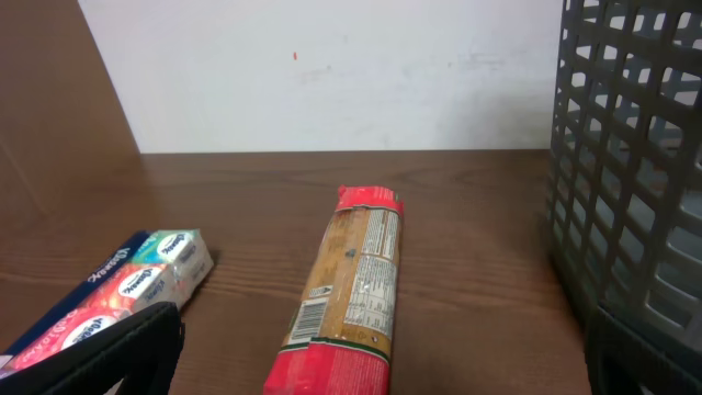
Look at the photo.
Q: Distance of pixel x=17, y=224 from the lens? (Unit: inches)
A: The camera is 19.6 inches from pixel x=17, y=224.
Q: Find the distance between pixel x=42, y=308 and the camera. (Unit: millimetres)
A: Around 366 millimetres.
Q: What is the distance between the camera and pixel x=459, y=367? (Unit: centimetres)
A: The depth is 27.7 centimetres.
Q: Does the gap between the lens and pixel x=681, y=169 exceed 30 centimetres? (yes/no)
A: no
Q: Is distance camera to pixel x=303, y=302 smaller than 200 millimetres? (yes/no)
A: no
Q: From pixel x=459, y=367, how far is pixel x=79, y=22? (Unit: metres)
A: Around 0.743 metres.
